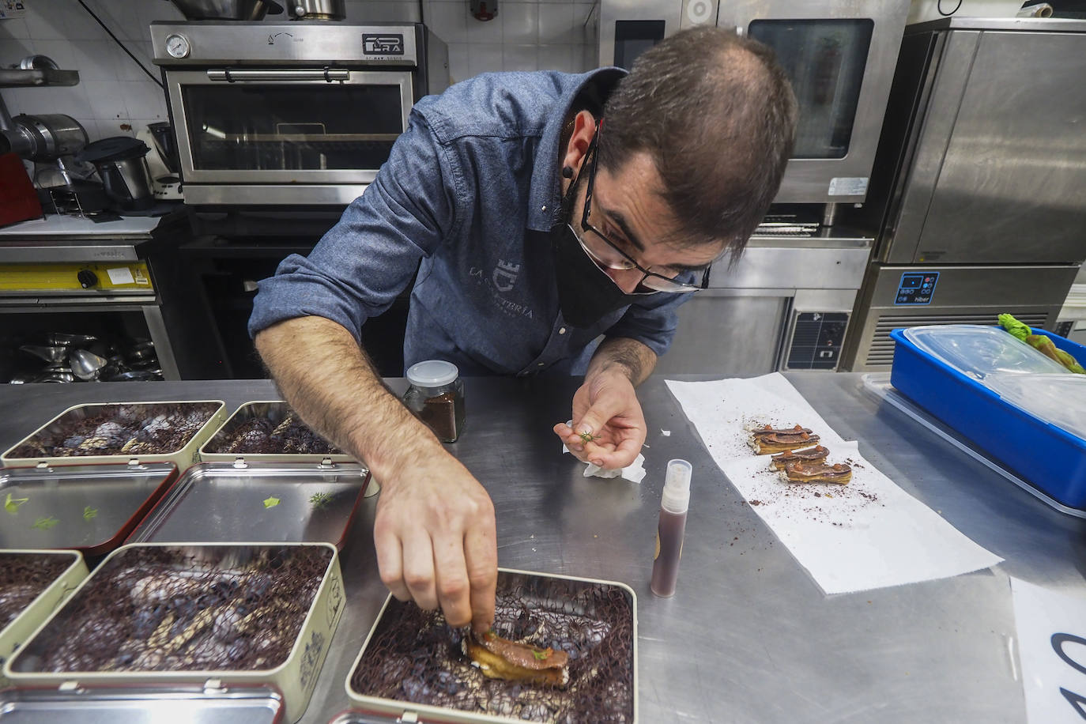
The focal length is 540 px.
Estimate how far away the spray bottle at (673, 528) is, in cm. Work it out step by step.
Opposite edges: (681, 459), (660, 597)
Real span: about 20.1 cm
Span in the image = sqrt((681 - 660)^2 + (597 - 459)^2) = 140 px
Distance = focal length * real span / span in the image = 540 * 20.1 / 140 = 77.5 cm
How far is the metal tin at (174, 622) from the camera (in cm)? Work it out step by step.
Opposite edges: (12, 656), (312, 695)
Real span: about 35.0 cm
Span in the image = sqrt((312 - 12)^2 + (695 - 656)^2) = 303 px
Distance = focal length * real span / span in the image = 540 * 35.0 / 303 = 62.4 cm
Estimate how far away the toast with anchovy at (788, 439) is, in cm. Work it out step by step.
Opposite edges: (749, 440), (819, 439)
Real span: about 15.6 cm
Span in the image = sqrt((819 - 749)^2 + (440 - 439)^2) = 70 px
Distance = focal length * real span / span in the image = 540 * 15.6 / 70 = 120.3 cm
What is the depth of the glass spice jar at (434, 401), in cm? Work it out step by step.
Opposite edges: (442, 360), (442, 442)
Real span: about 17.2 cm
Span in the image = 442 - 360 = 82 px
Distance = focal length * real span / span in the image = 540 * 17.2 / 82 = 113.3 cm
